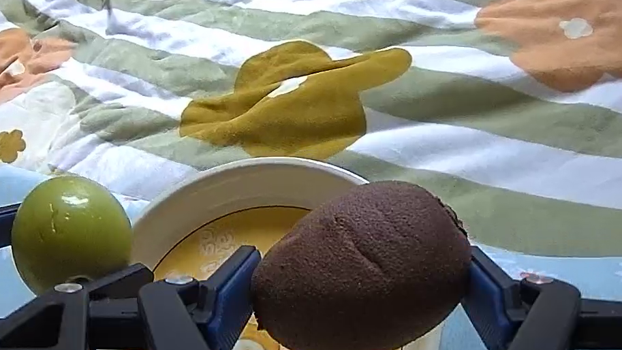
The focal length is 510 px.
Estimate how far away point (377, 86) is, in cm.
61.8
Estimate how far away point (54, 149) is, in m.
0.672
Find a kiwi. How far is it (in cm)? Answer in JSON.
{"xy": [374, 268], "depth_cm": 11.5}
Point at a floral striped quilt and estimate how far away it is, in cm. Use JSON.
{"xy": [586, 65], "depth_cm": 61.0}
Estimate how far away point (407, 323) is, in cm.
11.6
